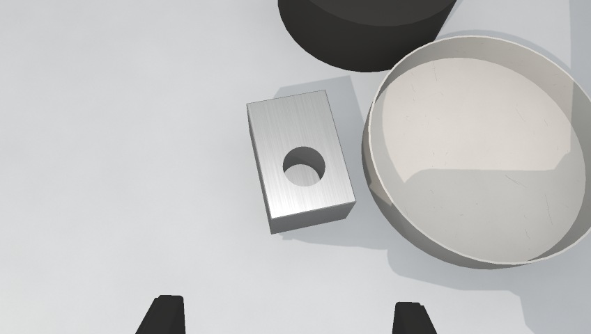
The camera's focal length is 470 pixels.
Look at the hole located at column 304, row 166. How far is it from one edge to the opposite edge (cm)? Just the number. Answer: 2.2
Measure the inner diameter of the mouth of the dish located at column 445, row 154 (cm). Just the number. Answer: 13.4
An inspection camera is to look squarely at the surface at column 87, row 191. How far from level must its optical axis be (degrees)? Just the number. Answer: 90
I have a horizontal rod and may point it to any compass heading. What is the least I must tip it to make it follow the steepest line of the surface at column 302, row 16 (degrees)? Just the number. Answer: 90
